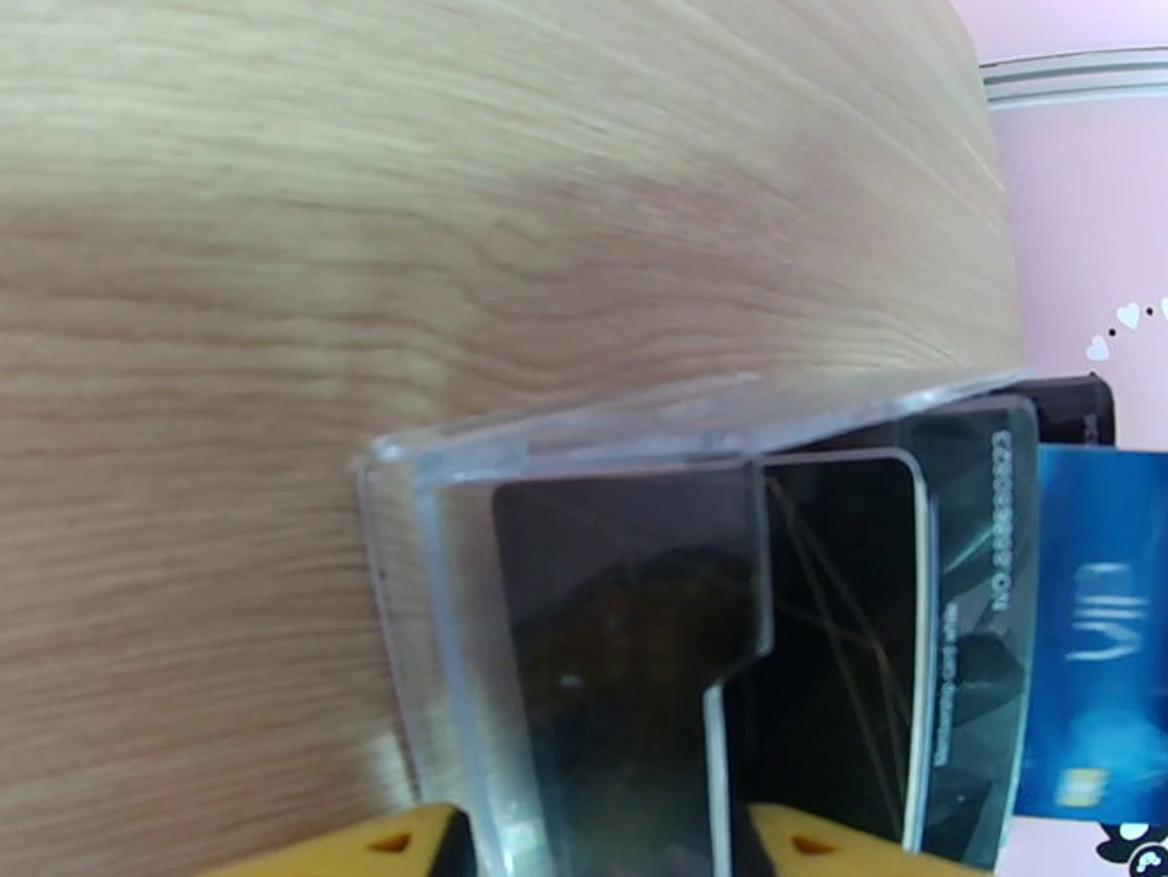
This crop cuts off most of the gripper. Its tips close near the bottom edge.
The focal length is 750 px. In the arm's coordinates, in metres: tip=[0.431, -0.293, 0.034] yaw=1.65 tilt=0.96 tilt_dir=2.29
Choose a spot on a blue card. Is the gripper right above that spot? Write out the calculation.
Blue card: at (1131, 628)
Spot straight below the gripper: (610, 834)
Error right in the picture ~ 0.069 m
Error up in the picture ~ 0.021 m
Picture right, in the arm's axes = (cos(yaw), sin(yaw)) = (cos(1.65), sin(1.65)) = (-0.079, 0.997)
Picture up, in the arm's axes = (-sin(yaw), cos(yaw)) = (-0.997, -0.079)
Move = error right * picture right + error up * picture up = 0.069 * (-0.079, 0.997) + 0.021 * (-0.997, -0.079) = (-0.026, 0.067) m
New position = tip + move = (0.431, -0.293) + (-0.026, 0.067) = (0.405, -0.226) m
Length of the move = sqrt((-0.026)**2 + 0.067**2) = 0.072 m
Lined up (within 0.02 m)? 0.072 >= 0.02, so no
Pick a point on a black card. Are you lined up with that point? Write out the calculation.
Black card: at (965, 628)
Spot straight below the gripper: (610, 834)
Error right in the picture ~ 0.041 m
Error up in the picture ~ 0.025 m
Picture right, in the arm's axes = (cos(yaw), sin(yaw)) = (cos(1.65), sin(1.65)) = (-0.079, 0.997)
Picture up, in the arm's axes = (-sin(yaw), cos(yaw)) = (-0.997, -0.079)
Move = error right * picture right + error up * picture up = 0.041 * (-0.079, 0.997) + 0.025 * (-0.997, -0.079) = (-0.028, 0.039) m
New position = tip + move = (0.431, -0.293) + (-0.028, 0.039) = (0.403, -0.254) m
Length of the move = sqrt((-0.028)**2 + 0.039**2) = 0.048 m
Lined up (within 0.02 m)? 0.048 >= 0.02, so no
